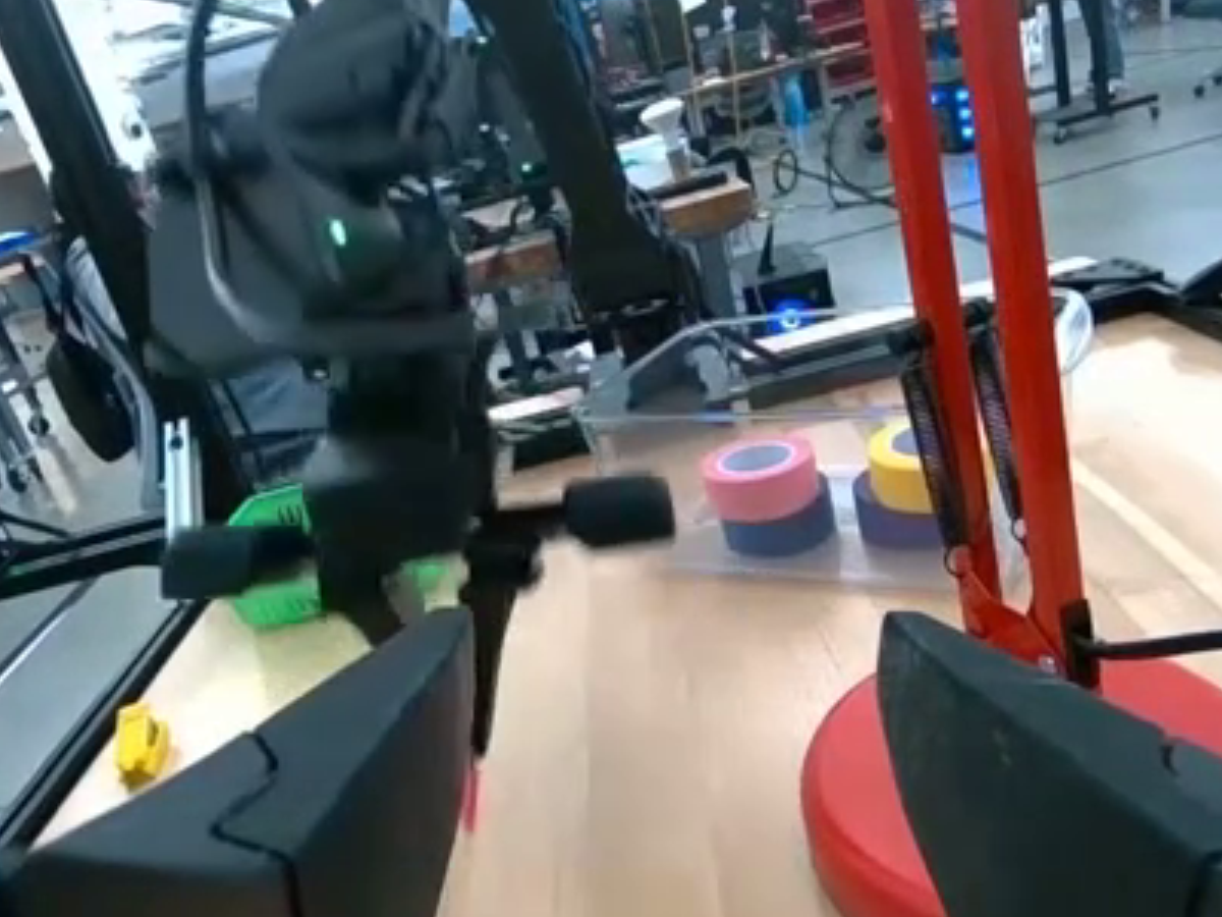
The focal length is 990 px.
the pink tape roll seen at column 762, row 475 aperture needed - 5.6 cm
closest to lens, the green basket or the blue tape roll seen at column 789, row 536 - the blue tape roll
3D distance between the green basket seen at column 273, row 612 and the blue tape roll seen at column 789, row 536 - 32.7 cm
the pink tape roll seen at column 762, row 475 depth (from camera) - 47.7 cm
